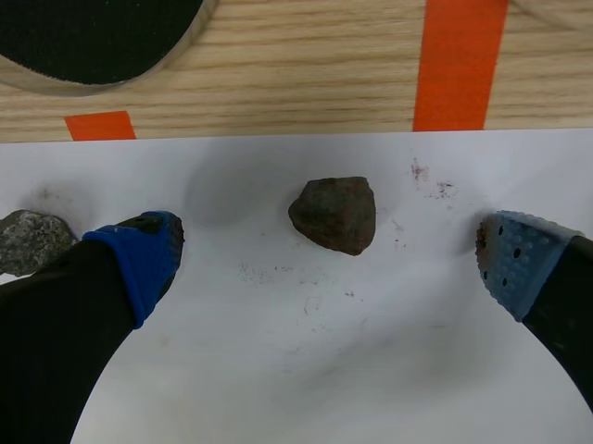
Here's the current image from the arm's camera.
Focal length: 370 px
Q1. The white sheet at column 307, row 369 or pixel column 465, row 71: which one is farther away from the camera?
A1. The white sheet at column 307, row 369 is more distant.

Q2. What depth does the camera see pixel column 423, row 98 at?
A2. Close to 10.1 cm.

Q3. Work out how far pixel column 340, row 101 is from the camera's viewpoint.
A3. Depth: 10.3 cm.

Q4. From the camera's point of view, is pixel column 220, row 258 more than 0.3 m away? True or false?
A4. false

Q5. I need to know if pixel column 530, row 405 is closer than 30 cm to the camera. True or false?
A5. true

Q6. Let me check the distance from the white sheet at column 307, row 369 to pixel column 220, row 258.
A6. Roughly 6.2 cm.

